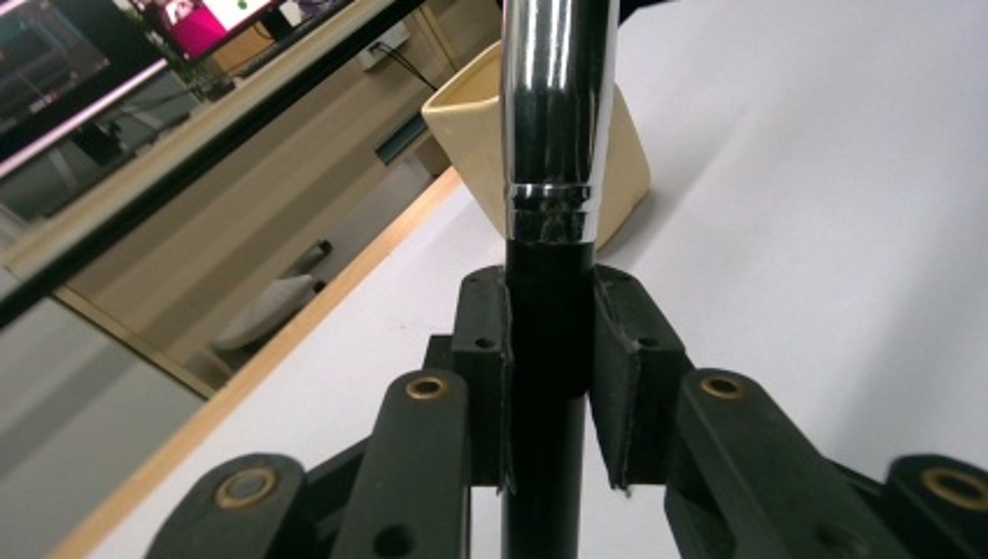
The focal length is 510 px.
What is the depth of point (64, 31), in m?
1.30
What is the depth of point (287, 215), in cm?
139.7
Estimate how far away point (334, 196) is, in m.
1.46
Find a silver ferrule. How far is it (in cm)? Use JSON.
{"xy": [560, 31], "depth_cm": 7.7}
